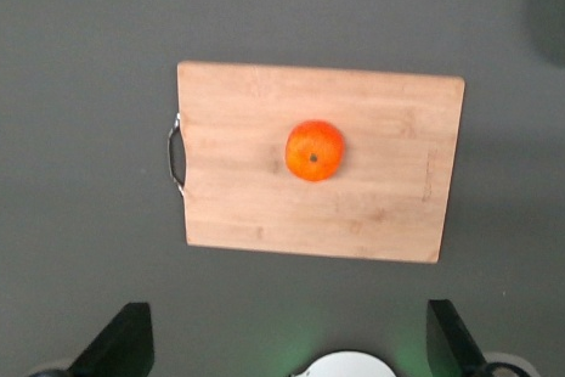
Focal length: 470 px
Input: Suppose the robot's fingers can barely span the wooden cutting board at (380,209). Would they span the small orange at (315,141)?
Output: yes
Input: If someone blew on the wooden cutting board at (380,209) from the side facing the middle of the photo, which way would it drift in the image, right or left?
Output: right
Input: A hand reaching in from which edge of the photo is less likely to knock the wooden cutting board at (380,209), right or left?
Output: left
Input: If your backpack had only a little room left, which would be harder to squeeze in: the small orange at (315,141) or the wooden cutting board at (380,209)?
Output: the wooden cutting board
